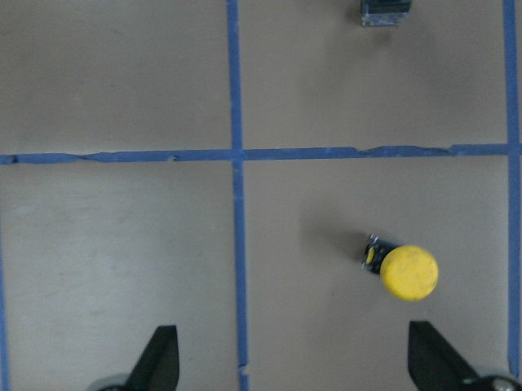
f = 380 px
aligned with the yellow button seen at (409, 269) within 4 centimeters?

no

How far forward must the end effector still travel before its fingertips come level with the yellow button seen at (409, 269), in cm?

10.2 centimeters

